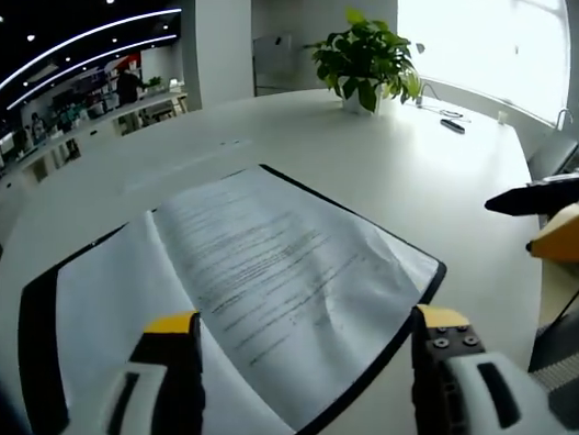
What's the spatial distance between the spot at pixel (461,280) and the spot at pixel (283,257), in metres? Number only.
0.179
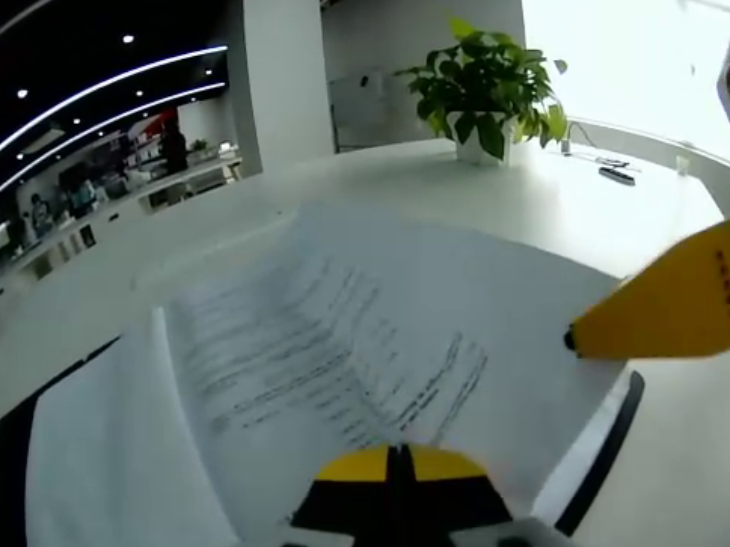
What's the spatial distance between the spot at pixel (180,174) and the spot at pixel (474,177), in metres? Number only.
2.679
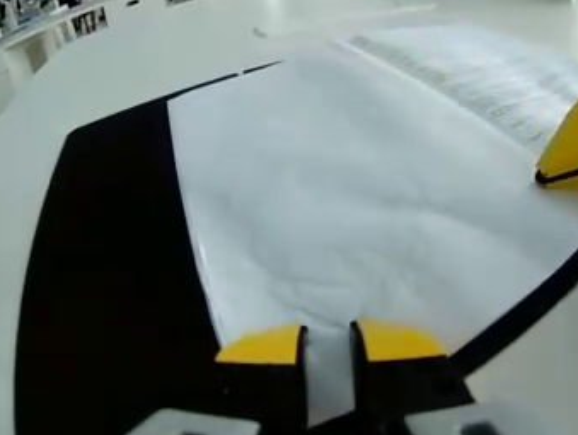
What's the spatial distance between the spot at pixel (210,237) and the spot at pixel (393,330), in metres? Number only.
0.102
